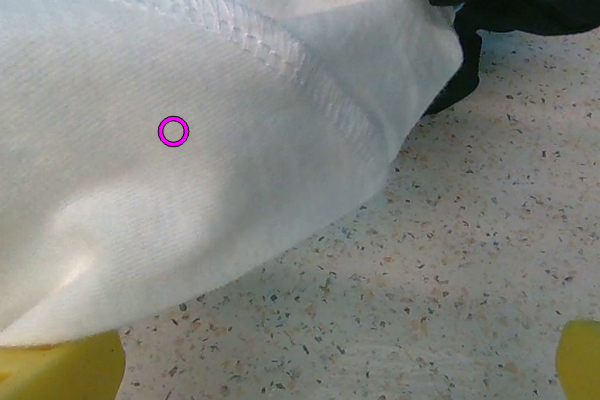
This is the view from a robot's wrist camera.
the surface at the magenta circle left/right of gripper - Left
